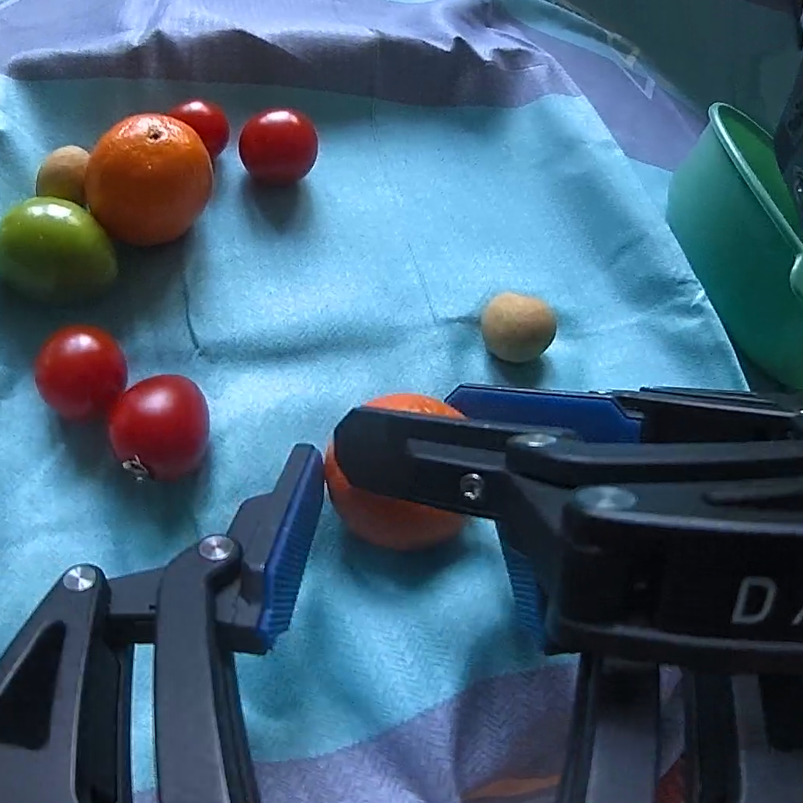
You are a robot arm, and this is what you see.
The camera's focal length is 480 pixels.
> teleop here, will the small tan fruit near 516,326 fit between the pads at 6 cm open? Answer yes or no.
Yes.
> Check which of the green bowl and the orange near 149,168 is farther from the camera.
The green bowl.
